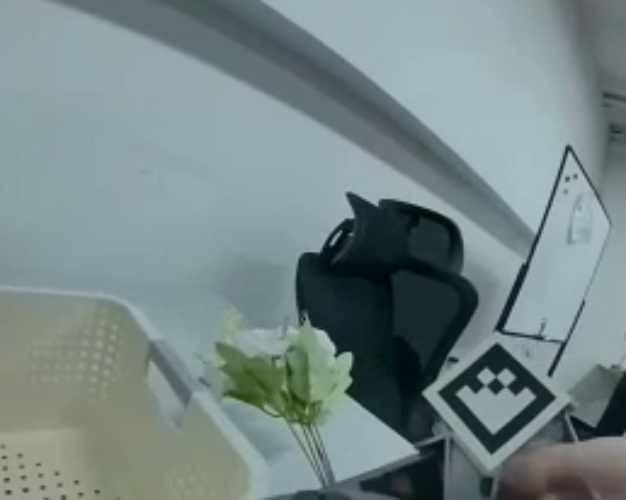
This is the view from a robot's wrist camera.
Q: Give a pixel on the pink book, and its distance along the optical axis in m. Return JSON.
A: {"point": null, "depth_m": null}
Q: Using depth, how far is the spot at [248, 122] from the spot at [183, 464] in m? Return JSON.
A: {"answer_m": 1.029}
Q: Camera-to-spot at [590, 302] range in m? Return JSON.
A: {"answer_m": 3.216}
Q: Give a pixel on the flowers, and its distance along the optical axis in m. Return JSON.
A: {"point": [282, 372], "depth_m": 0.287}
